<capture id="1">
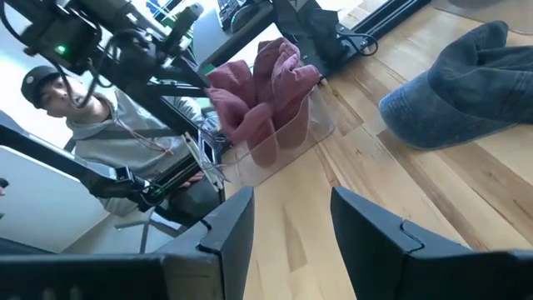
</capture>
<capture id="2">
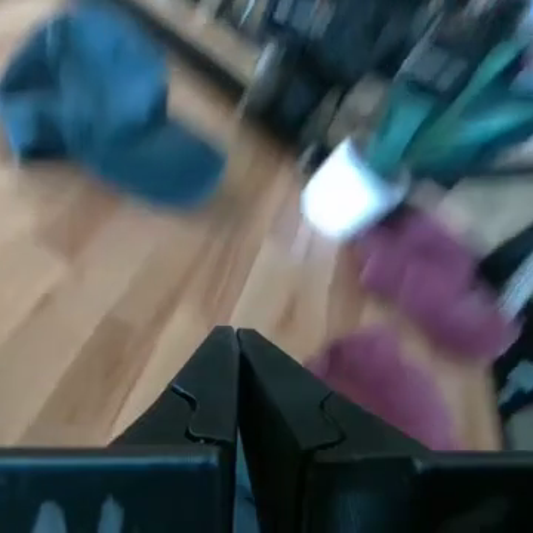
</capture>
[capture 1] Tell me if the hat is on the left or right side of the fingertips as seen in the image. right
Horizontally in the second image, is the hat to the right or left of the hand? left
